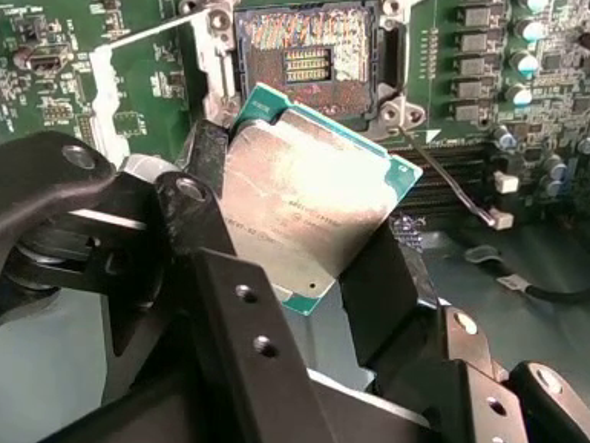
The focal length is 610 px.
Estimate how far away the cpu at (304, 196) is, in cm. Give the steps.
Real span ≈ 4.1 cm
Endpoints: (233, 138), (364, 245)
Apparent span = √((364 − 233)² + (245 − 138)²) = 169 px
Distance = focal length × real span / apparent span = 610 × 4.1 / 169 = 14.8 cm
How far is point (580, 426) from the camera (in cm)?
9.9
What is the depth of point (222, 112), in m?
0.265
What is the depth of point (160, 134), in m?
0.279
